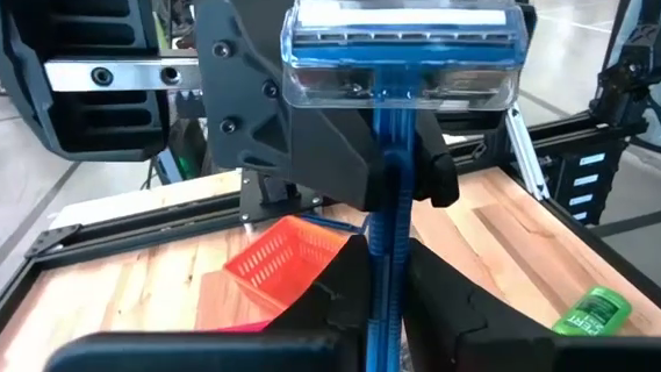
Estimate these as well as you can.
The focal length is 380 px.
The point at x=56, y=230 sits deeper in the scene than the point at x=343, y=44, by 56.2 cm.
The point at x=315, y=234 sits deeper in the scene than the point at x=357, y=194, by 38.1 cm.
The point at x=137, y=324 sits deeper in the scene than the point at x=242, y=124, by 34.3 cm.
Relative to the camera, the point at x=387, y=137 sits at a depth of 8.9 cm.
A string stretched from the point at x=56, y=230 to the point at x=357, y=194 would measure 71.6 cm.
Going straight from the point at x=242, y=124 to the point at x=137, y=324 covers 44.2 cm.
